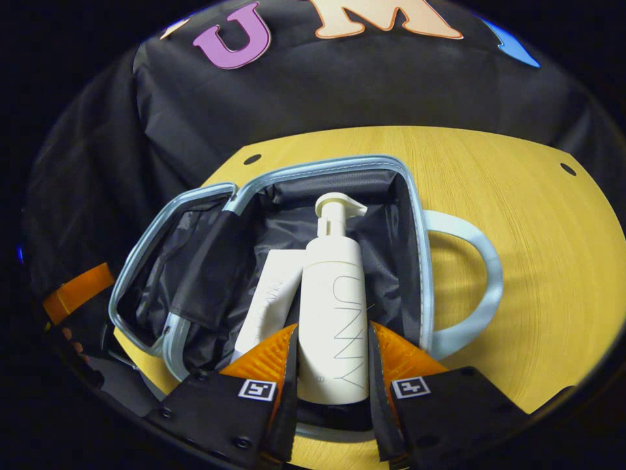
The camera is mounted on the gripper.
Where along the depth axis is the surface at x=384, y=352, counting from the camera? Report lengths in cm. 9.5
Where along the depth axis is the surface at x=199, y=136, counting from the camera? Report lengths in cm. 67.0
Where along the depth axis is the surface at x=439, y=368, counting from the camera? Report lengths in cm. 6.8
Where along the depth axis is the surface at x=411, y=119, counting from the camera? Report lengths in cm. 45.3
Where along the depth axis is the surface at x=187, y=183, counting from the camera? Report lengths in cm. 77.9
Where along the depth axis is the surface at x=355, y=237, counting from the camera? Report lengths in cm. 25.9
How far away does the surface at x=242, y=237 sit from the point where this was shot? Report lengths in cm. 29.1
